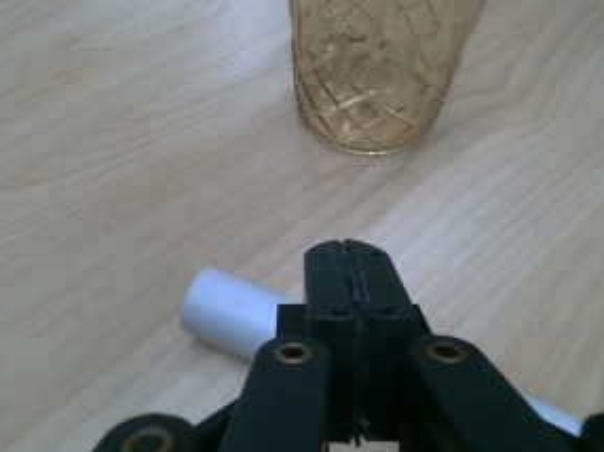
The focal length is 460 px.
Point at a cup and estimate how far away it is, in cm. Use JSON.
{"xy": [376, 47], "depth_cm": 17.1}
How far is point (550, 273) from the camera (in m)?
0.18
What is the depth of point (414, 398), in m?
0.07
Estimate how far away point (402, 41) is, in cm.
16.8
